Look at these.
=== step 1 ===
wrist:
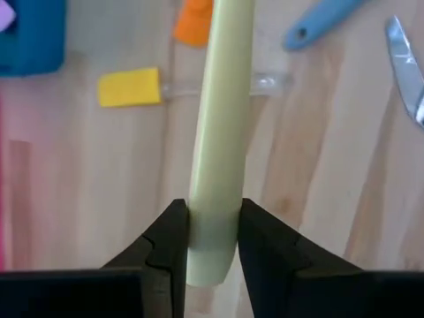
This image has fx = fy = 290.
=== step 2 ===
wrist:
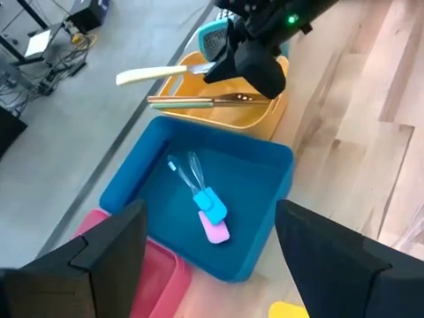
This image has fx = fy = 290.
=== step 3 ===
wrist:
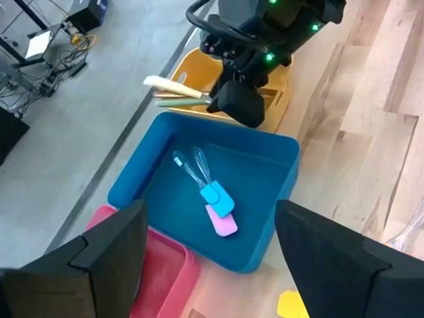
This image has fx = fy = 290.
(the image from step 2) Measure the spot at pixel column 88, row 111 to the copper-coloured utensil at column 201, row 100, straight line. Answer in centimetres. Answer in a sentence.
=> The spot at pixel column 88, row 111 and the copper-coloured utensil at column 201, row 100 sit about 204.2 cm from each other.
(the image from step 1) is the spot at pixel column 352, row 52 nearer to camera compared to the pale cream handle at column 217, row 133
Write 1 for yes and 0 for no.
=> 0
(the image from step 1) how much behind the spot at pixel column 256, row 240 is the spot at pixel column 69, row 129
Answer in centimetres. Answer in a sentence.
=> The additional distance from the camera to the spot at pixel column 69, row 129, beyond the spot at pixel column 256, row 240, is 19.3 cm.
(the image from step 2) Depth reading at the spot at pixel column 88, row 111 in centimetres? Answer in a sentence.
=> The spot at pixel column 88, row 111 is at a depth of 225.0 cm.
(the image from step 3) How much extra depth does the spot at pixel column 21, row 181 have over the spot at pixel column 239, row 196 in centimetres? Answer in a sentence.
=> The distance from the camera to the spot at pixel column 21, row 181 minus the distance to the spot at pixel column 239, row 196 comes out to 168.6 cm.
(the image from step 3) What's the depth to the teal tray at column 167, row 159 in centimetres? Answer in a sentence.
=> The camera's distance to the teal tray at column 167, row 159 comes out to 52.6 cm.
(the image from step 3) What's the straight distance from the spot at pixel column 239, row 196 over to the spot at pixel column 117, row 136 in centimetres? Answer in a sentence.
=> Between the spot at pixel column 239, row 196 and the spot at pixel column 117, row 136, the distance is 172.8 cm.
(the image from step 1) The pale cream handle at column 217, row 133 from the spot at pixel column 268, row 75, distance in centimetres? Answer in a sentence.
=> Going straight from the pale cream handle at column 217, row 133 to the spot at pixel column 268, row 75 covers 17.7 cm.
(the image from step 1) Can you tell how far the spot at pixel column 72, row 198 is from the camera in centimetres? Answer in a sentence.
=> The spot at pixel column 72, row 198 appears at a camera distance of 29.1 cm.
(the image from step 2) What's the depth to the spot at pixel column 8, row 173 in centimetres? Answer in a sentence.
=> The z-distance from the camera to the spot at pixel column 8, row 173 is 219.5 cm.
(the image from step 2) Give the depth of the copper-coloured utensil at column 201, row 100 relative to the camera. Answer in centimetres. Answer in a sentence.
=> The distance between the lens and the copper-coloured utensil at column 201, row 100 is 48.7 cm.
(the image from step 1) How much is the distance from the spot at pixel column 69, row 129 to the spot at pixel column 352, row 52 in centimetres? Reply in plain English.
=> Straight-line distance, the spot at pixel column 69, row 129 to the spot at pixel column 352, row 52: 26.6 cm.
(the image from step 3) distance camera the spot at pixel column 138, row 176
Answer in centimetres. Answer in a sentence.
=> The spot at pixel column 138, row 176 has a depth from the camera of 49.5 cm.
